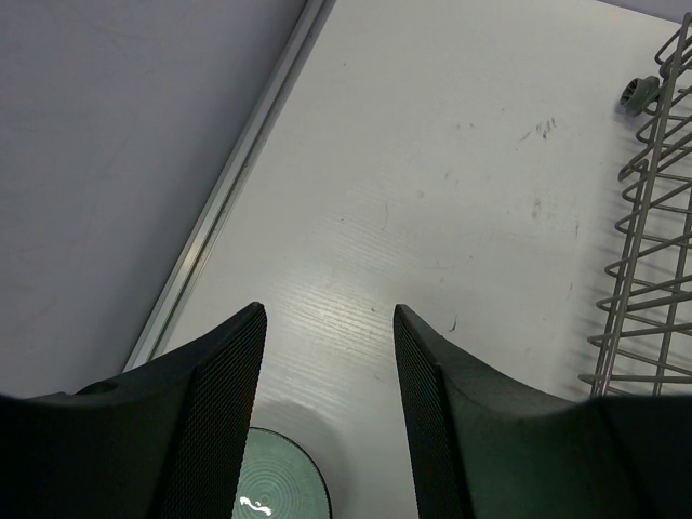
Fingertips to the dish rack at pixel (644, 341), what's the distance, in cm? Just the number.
32.9
